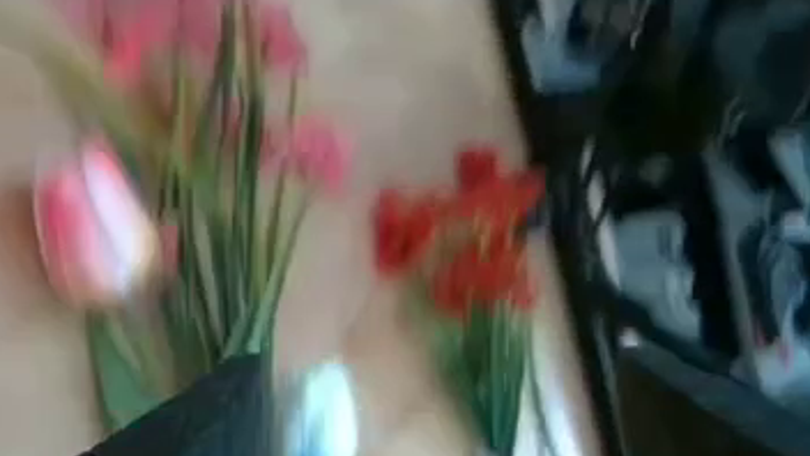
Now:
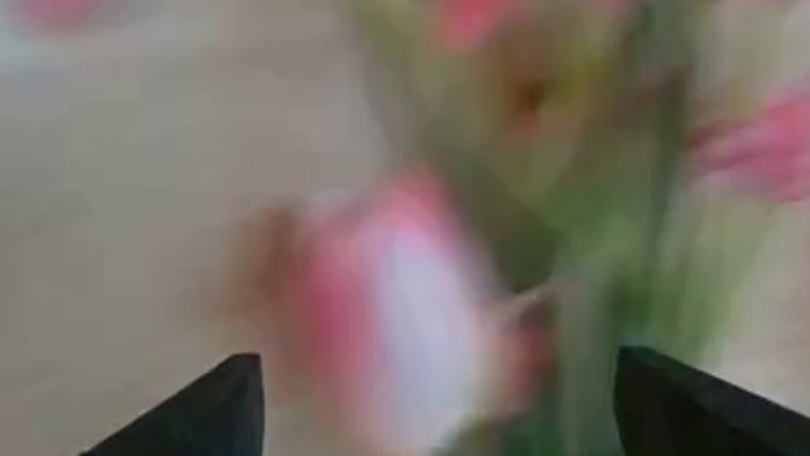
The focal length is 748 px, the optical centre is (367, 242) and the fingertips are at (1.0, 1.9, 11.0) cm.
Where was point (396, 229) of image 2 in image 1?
[98, 170]
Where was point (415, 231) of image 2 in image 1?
[107, 172]
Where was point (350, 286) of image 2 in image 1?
[76, 198]
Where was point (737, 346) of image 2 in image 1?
[301, 266]
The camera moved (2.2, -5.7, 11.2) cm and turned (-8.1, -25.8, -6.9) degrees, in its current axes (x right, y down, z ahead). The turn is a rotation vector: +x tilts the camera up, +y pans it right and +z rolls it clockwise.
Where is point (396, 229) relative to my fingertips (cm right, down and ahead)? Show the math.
In image 1: (98, 170)
Lens distortion: small
Without the rotation = (98, 170) rotated by (8.1, 25.8, 6.9) degrees = (460, 55)
Parallax in y = 55 − 229 = -174 px
Pixels from centre = 55 − 242 = -187 px
Depth = (focal length × move down − pixels from centre × move ahead) ÷ parallax = (748 × (-5.7) − (-187) × 11.2) ÷ (-174) = (-4263.6 − (-2094.4)) ÷ (-174) = -2169.2 ÷ (-174) = 12.5 cm
Right of the camera = (x − centre x) × depth ÷ focal length = (396 − 367) × 12.5 ÷ 748 = 0.5 cm
Down from the camera = (y − centre y) × depth ÷ focal length = (229 − 242) × 12.5 ÷ 748 = -0.2 cm
From the fingertips = (right, down, depth) − fingertips = (0.5, -0.2, 12.5) − (1.0, 1.9, 11.0) = (-0.5, -2.1, 1.5) cm
Between the fingers? no
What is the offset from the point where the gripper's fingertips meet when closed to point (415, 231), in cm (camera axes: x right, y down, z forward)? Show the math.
In image 1: (107, 172)
Lens distortion: small
Without the rotation = (107, 172) rotated by (8.1, 25.8, 6.9) degrees = (468, 58)
Parallax in y = 58 − 231 = -173 px
Pixels from centre = 58 − 242 = -184 px
Depth = (focal length × move down − pixels from centre × move ahead) ÷ parallax = (748 × (-5.7) − (-184) × 11.2) ÷ (-173) = (-4263.6 − (-2060.8)) ÷ (-173) = -2202.8 ÷ (-173) = 12.7 cm
Right of the camera = (x − centre x) × depth ÷ focal length = (415 − 367) × 12.7 ÷ 748 = 0.8 cm
Down from the camera = (y − centre y) × depth ÷ focal length = (231 − 242) × 12.7 ÷ 748 = -0.2 cm
From the fingertips = (right, down, depth) − fingertips = (0.8, -0.2, 12.7) − (1.0, 1.9, 11.0) = (-0.2, -2.1, 1.7) cm
Between the fingers? no
